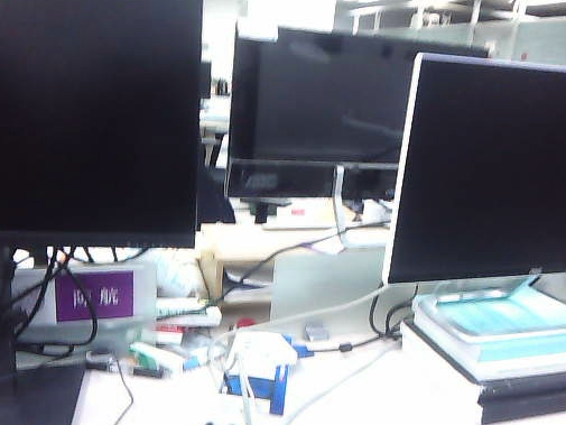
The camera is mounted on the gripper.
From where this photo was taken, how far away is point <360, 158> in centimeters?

105.6 cm

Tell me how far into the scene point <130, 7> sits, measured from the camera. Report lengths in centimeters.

52.0 cm

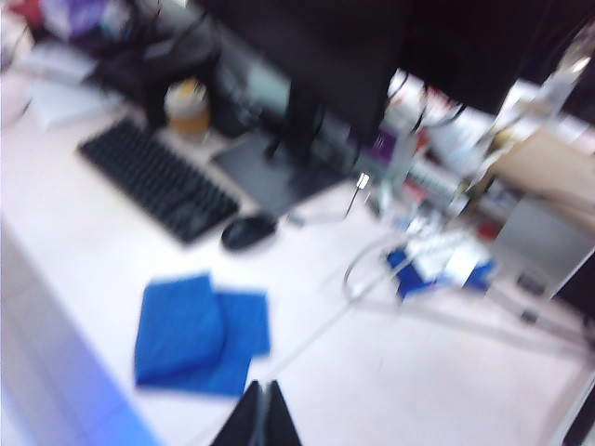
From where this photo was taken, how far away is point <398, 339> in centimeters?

66.5 cm

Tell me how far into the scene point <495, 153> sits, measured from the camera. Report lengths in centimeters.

91.3 cm

